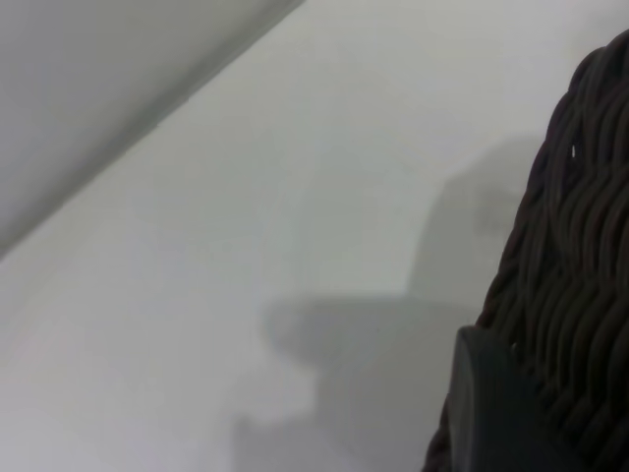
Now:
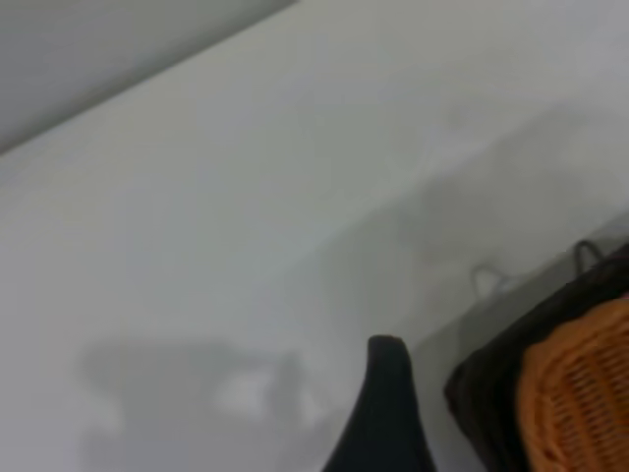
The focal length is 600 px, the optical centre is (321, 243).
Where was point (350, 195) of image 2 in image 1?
[478, 156]
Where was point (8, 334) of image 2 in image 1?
[22, 447]
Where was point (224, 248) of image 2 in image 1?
[295, 275]
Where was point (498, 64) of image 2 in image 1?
out of view
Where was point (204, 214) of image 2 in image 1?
[260, 230]
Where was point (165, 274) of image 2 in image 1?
[217, 329]
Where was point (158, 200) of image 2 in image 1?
[194, 220]
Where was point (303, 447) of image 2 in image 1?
out of view
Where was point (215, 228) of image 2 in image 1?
[278, 247]
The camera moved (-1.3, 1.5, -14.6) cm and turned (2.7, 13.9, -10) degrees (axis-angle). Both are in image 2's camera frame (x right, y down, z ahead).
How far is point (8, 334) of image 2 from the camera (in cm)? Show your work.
Same point in image 1: (22, 447)
Lens distortion: small
With the camera's turn undone = (22, 447) rotated by (-2.7, -13.9, 10) degrees = (-240, 439)
Parallax in x = -240 - 8 = -248 px
Pixels from centre = -240 - 321 = -561 px
Depth = (focal length × move right - pixels from centre × move ahead) / parallax = (600 × (-1.3) - (-561) × (-14.6)) / (-248) = (-780 - 8190.6) / (-248) = -8970.6 / (-248) = 36.2 cm
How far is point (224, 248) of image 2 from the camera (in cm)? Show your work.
Same point in image 1: (295, 275)
Lens distortion: small
With the camera's turn undone = (295, 275) rotated by (-2.7, -13.9, 10) degrees = (137, 287)
Parallax in x = 137 - 224 = -87 px
Pixels from centre = 137 - 321 = -184 px
Depth = (focal length × move right - pixels from centre × move ahead) / parallax = (600 × (-1.3) - (-184) × (-14.6)) / (-87) = (-780 - 2686.4) / (-87) = -3466.4 / (-87) = 39.8 cm
